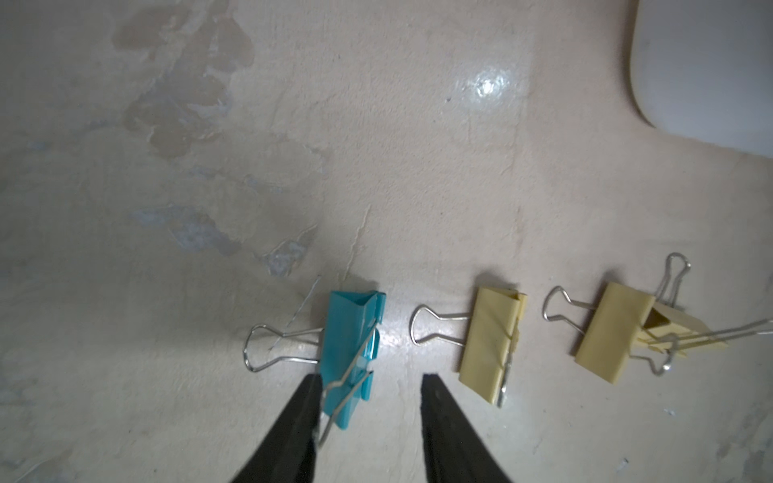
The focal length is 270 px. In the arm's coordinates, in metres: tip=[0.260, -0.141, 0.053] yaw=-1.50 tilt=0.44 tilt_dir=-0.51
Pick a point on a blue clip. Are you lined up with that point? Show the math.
Blue clip: at (355, 310)
Spot straight below the gripper: (362, 360)
Gap right in the image ≈ -0.003 m
Gap up in the image ≈ 0.020 m
Image right, in the arm's axes = (cos(yaw), sin(yaw)) = (cos(-1.50), sin(-1.50)) = (0.071, -0.997)
Image up, in the arm's axes = (-sin(yaw), cos(yaw)) = (0.997, 0.071)
Move = gap right * image right + gap up * image up = -0.003 * (0.071, -0.997) + 0.020 * (0.997, 0.071) = (0.020, 0.004) m
Target = tip + move = (0.260, -0.141) + (0.020, 0.004) = (0.280, -0.137) m
Distance to move = sqrt(0.020^2 + 0.004^2) = 0.02040 m
Lined up (within 0.02 m)? 0.02040 >= 0.02, so no
